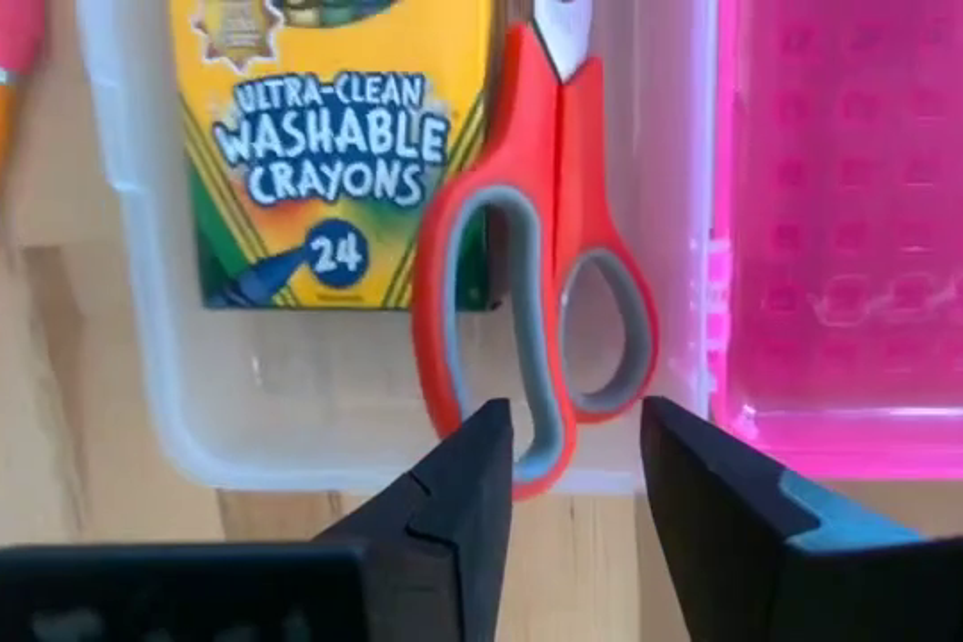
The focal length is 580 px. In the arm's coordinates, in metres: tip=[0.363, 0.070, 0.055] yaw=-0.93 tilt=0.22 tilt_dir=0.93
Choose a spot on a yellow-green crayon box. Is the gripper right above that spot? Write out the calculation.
Yellow-green crayon box: pixel (332, 143)
Where the gripper would land: (579, 359)
Gap right in the image ≈ -0.057 m
Gap up in the image ≈ 0.055 m
Image right, in the arm's axes = (cos(yaw), sin(yaw)) = (cos(-0.93), sin(-0.93)) = (0.598, -0.802)
Image up, in the arm's axes = (-sin(yaw), cos(yaw)) = (0.802, 0.598)
Move = gap right * image right + gap up * image up = -0.057 * (0.598, -0.802) + 0.055 * (0.802, 0.598) = (0.010, 0.079) m
Goal = tip + move = (0.363, 0.070) + (0.010, 0.079) = (0.373, 0.149) m
Length of the move = sqrt(0.010^2 + 0.079^2) = 0.080 m
Lined up (within 0.02 m)? 0.080 >= 0.02, so no
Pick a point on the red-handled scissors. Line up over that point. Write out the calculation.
Red-handled scissors: pixel (537, 339)
Where the gripper would land: (579, 359)
Gap right in the image ≈ -0.010 m
Gap up in the image ≈ 0.011 m
Image right, in the arm's axes = (cos(yaw), sin(yaw)) = (cos(-0.93), sin(-0.93)) = (0.598, -0.802)
Image up, in the arm's axes = (-sin(yaw), cos(yaw)) = (0.802, 0.598)
Move = gap right * image right + gap up * image up = -0.010 * (0.598, -0.802) + 0.011 * (0.802, 0.598) = (0.003, 0.015) m
Goal = tip + move = (0.363, 0.070) + (0.003, 0.015) = (0.366, 0.085) m
Length of the move = sqrt(0.003^2 + 0.015^2) = 0.015 m
Lined up already (within 0.02 m)? 0.015 < 0.02, so yes
